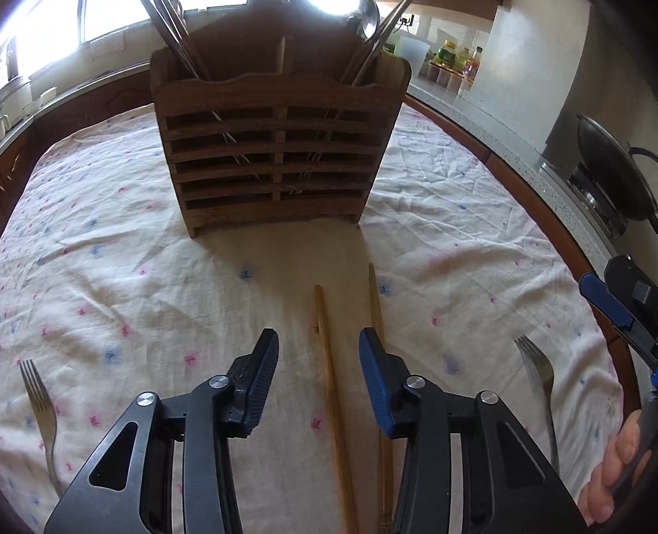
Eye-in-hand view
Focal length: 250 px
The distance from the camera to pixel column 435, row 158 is 340 mm.
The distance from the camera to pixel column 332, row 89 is 117 mm.
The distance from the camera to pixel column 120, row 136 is 255 mm.
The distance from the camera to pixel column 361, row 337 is 114 mm.
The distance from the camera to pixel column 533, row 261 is 242 mm.
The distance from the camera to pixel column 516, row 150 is 381 mm.
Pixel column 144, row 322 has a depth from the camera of 125 mm.
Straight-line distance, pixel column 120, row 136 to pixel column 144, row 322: 340 mm.
